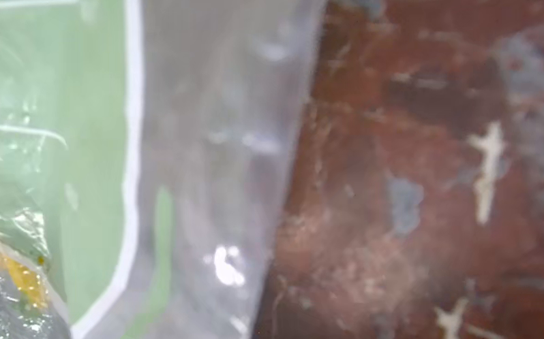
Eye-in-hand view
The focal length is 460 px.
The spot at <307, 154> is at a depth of 9.0 centimeters.
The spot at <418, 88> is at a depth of 7.9 centimeters.
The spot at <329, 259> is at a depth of 9.1 centimeters.
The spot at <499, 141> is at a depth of 7.5 centimeters.
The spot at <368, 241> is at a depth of 8.7 centimeters.
